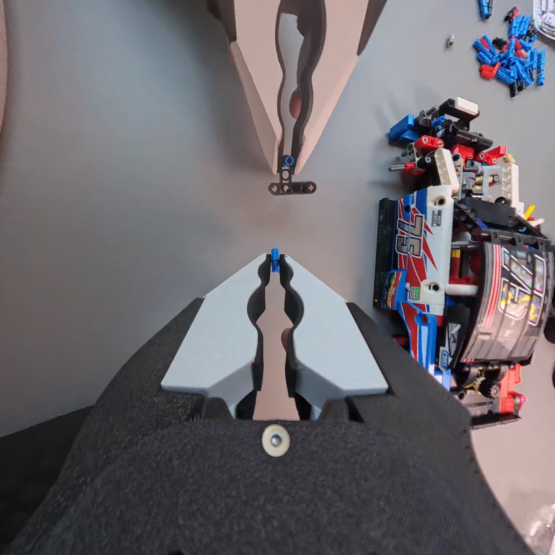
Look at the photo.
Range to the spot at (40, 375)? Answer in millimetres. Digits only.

143

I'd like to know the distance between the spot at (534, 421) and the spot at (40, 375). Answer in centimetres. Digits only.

48.0

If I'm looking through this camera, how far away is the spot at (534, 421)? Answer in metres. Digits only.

0.275

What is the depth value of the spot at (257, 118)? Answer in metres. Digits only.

0.129

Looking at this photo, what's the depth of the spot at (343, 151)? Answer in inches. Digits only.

7.9

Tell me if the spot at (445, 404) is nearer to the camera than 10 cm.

yes

